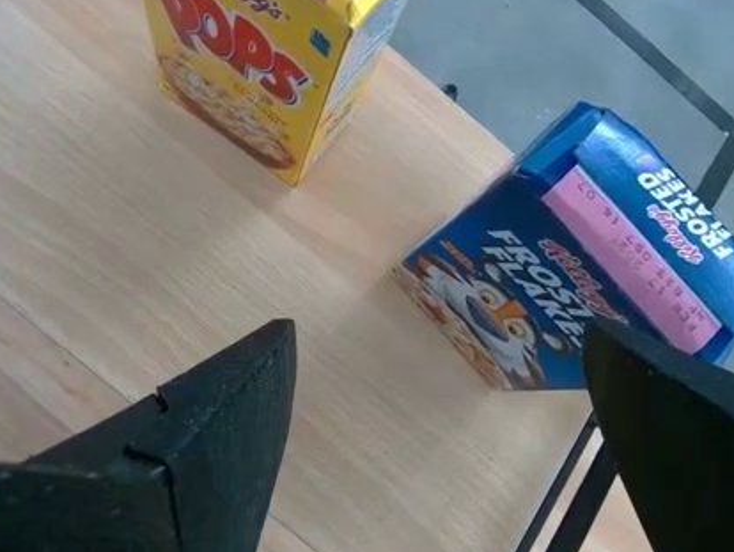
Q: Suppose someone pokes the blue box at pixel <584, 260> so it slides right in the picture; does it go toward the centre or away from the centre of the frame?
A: away from the centre
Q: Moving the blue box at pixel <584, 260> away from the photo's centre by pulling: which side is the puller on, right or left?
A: right
